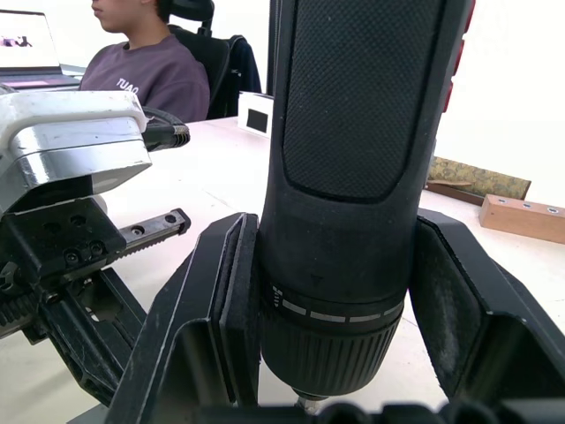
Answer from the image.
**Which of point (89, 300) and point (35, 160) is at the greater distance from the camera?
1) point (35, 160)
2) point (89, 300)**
2

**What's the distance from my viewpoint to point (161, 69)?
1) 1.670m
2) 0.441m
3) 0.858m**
3

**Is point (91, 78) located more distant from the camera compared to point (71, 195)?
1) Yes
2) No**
1

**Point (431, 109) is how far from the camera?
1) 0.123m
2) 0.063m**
2

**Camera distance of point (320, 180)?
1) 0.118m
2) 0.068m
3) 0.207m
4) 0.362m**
2

